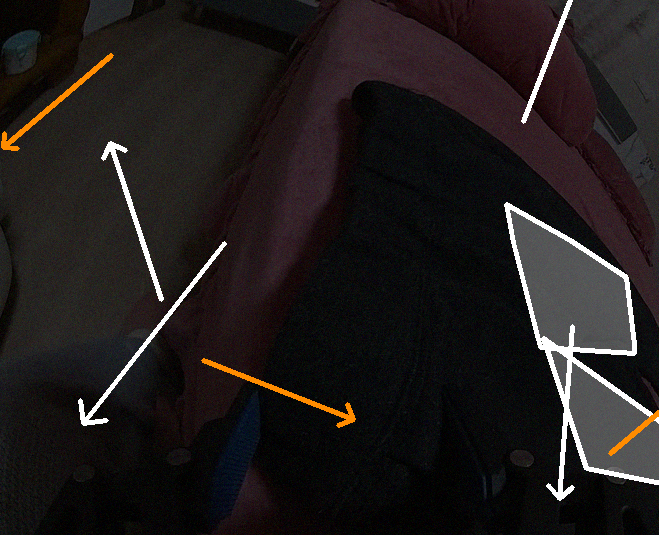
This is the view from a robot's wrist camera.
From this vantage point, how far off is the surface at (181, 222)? Approximately 69.3 centimetres.
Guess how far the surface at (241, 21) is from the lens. Roughly 126.7 centimetres.
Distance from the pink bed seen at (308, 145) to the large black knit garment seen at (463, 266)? It's about 14.3 centimetres.
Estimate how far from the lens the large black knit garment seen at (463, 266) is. The large black knit garment seen at (463, 266) sits about 18.0 centimetres away.
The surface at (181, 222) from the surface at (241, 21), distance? It's about 121.1 centimetres.
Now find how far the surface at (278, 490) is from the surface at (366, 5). The distance is about 85.0 centimetres.
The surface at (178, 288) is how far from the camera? 62.0 centimetres or so.
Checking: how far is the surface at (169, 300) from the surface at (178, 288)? I get 7.4 centimetres.
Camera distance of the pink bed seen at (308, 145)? About 24.4 centimetres.
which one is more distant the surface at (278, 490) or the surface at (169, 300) That would be the surface at (169, 300).
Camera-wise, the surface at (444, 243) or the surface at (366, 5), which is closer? The surface at (444, 243) is the nearer one.
